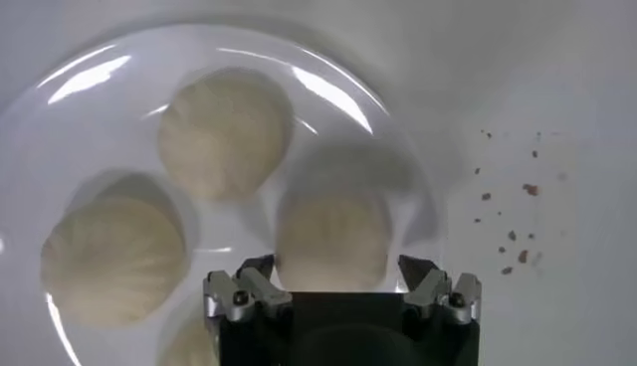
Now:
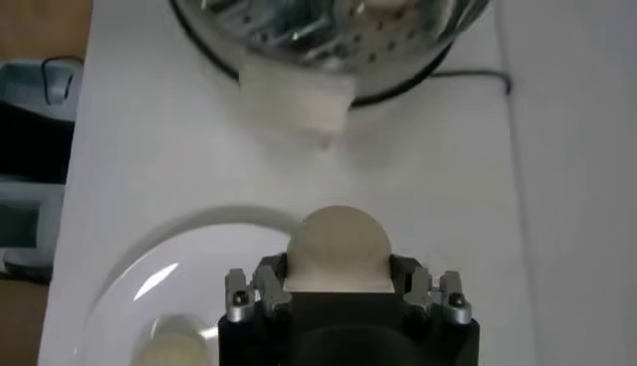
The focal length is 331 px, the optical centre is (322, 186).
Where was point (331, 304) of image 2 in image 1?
on the gripper
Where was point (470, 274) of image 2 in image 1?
[594, 179]
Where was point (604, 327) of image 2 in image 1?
out of view
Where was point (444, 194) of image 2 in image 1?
[578, 50]
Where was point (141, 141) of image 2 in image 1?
out of view
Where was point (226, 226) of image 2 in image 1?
[227, 35]
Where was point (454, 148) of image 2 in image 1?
out of view
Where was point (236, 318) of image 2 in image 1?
on the gripper
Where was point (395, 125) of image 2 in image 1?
out of view
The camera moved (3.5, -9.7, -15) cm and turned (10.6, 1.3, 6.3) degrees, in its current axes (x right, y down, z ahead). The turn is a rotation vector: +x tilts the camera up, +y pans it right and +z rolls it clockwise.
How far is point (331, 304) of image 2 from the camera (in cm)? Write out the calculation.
In image 1: it moves with the camera, so can't triangulate
Depth ≈ 15.8 cm
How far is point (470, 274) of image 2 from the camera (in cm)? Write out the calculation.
In image 1: (594, 179)
Lens distortion: small
Corrected for the turn = (594, 179) rotated by (-10.6, -1.3, -6.3) degrees = (584, 211)
Parallax in x = 584 − 470 = 114 px
Pixels from centre = 584 − 322 = 262 px
Depth = (focal length × move right − pixels from centre × move ahead) ÷ parallax = (331 × 3.5 − 262 × (-15)) ÷ 114 = (1158.5 − (-3930)) ÷ 114 = 5088.5 ÷ 114 = 44.6 cm
